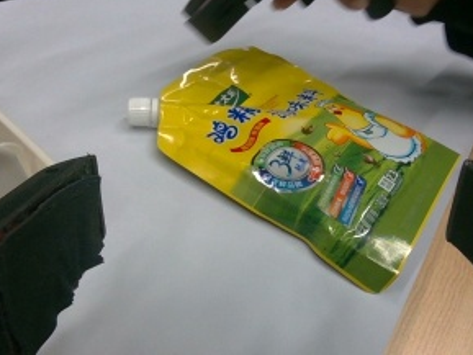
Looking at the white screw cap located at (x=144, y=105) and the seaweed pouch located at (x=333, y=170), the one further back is the white screw cap.
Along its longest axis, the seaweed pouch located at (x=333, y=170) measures 7 inches.
